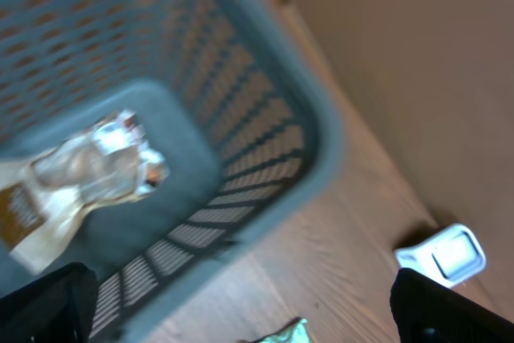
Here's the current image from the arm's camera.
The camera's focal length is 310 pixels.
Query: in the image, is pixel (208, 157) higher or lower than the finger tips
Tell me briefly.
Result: In the image, pixel (208, 157) appears higher than the finger tips.
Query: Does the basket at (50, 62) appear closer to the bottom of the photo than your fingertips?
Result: No.
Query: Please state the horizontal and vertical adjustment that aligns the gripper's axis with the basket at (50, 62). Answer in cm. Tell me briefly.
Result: Move the gripper 20.2 cm left and 3.4 cm up.
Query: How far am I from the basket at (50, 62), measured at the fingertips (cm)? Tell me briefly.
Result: Distance from the fingertips to the basket: 34.0 cm.
